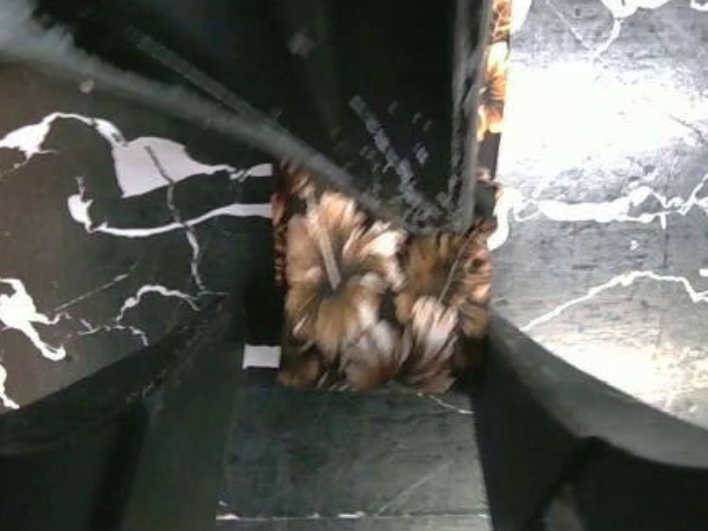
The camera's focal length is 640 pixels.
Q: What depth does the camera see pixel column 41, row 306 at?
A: ~15.5 cm
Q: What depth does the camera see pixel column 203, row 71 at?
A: ~9.5 cm
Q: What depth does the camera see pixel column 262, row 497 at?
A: ~16.3 cm
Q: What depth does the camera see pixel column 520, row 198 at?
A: ~14.9 cm
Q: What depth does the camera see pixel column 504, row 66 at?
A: ~14.1 cm
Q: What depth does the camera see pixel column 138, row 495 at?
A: ~8.1 cm
